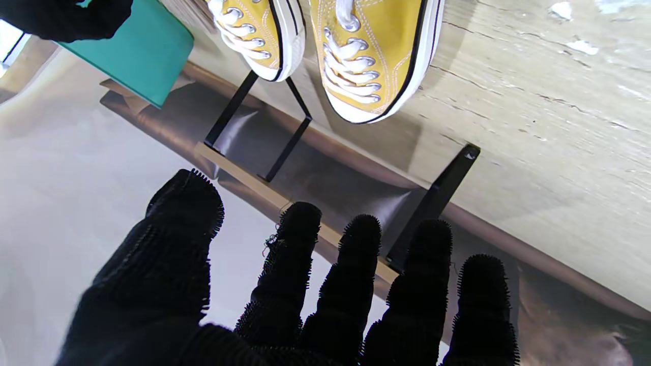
**Question:** please estimate depth for point column 313, row 96
Give it in cm. Number only.
**Answer:** 44.4

**Question:** Give me the range from the camera to point column 160, row 160. Give it in cm. Number only.
**Answer:** 68.1

**Question:** In three-dimensional space, how far apart are point column 596, row 30 and point column 111, row 40, in cm? Number only.
**Answer:** 55.6

**Question:** What distance is point column 111, row 40 from the camera at, in cm? Number only.
**Answer:** 41.9

**Question:** From where this photo was taken, how far away is point column 518, row 205, in cm? Number only.
**Answer:** 33.8

